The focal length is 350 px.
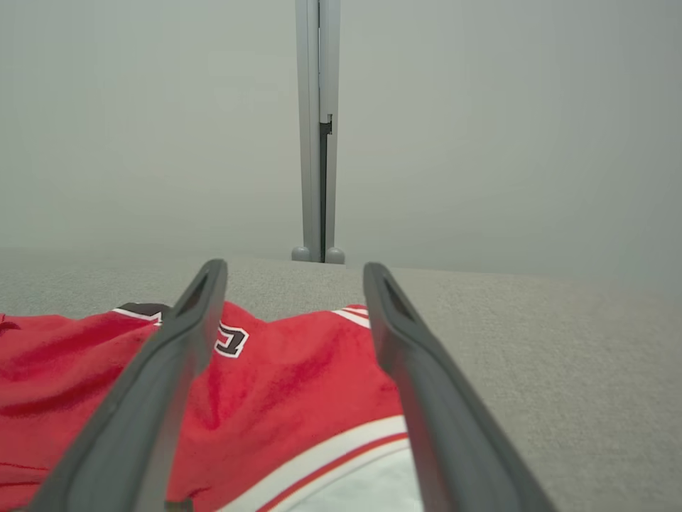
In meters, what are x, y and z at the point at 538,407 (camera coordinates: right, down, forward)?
(0.129, 0.099, 0.241)

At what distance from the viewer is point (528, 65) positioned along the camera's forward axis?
1.770 ft

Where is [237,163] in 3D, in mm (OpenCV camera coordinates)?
(-197, -177, 643)

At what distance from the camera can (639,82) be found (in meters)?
0.536

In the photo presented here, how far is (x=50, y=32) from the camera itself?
554 millimetres

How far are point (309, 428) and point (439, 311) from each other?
194 mm

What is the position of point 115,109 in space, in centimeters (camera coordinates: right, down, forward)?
(-43.1, -28.1, 61.1)

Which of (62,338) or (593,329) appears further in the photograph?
(593,329)

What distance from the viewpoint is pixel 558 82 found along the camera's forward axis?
1.790 ft

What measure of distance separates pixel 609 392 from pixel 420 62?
493 mm

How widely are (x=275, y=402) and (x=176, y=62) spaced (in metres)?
0.618

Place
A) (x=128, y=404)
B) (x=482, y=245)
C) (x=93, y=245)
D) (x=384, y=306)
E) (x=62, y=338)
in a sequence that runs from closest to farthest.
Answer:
1. (x=128, y=404)
2. (x=384, y=306)
3. (x=62, y=338)
4. (x=482, y=245)
5. (x=93, y=245)

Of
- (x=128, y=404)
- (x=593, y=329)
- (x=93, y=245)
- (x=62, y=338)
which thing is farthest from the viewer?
(x=93, y=245)

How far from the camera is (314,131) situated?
61.2 cm

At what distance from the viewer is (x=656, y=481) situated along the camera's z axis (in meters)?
0.200

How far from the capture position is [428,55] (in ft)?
1.779

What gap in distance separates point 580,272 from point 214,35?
76.8 centimetres

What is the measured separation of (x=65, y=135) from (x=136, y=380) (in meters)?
0.830

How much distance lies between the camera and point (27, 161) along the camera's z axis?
67.4 centimetres

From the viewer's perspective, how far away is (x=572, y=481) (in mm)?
198

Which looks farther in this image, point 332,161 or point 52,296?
point 332,161

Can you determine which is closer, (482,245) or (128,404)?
(128,404)

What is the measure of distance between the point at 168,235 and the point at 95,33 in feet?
1.306
